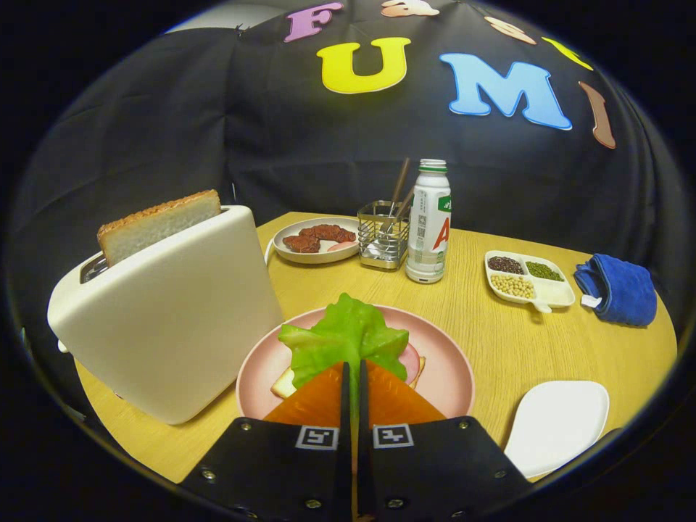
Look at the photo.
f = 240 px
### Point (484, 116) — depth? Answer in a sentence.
Its depth is about 43.4 cm.

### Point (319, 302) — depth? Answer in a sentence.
Its depth is about 33.8 cm.

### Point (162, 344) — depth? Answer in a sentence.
Its depth is about 12.6 cm.

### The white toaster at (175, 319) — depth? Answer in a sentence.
Its depth is about 13.8 cm.

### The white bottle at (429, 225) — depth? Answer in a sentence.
Its depth is about 30.8 cm.

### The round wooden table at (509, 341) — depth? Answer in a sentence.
Its depth is about 22.5 cm.

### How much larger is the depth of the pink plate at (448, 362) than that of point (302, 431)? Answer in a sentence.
My estimate is 13.0 cm.

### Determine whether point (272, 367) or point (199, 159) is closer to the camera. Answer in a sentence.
Point (272, 367) is closer.

